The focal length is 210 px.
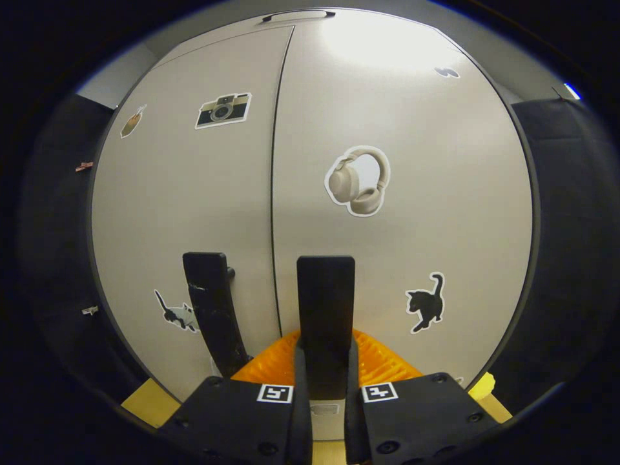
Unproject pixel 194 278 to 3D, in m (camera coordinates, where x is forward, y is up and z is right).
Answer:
(0.103, -0.029, -0.066)

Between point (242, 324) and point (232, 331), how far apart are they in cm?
3.8

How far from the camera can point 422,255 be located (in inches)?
4.97

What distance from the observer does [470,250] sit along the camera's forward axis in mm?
122

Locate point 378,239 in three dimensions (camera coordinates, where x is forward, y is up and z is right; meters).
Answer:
(0.128, -0.005, 0.044)

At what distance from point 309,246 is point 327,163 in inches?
2.47

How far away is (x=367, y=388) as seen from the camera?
0.196ft

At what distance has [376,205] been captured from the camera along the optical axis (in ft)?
0.42

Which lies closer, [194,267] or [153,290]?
[194,267]

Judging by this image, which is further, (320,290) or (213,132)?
(213,132)

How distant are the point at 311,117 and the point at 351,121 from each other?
0.094 ft

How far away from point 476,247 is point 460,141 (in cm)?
9.6

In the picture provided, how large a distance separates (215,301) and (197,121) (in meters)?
0.16

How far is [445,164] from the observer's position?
0.390 ft

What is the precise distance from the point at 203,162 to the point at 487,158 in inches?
8.94

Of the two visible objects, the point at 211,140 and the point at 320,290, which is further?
the point at 211,140

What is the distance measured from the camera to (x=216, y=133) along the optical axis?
0.13 meters

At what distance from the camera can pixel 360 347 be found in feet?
0.34

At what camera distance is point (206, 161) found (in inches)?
5.28

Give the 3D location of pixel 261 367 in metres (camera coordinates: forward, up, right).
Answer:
(0.087, -0.082, -0.028)

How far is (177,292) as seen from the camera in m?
0.14
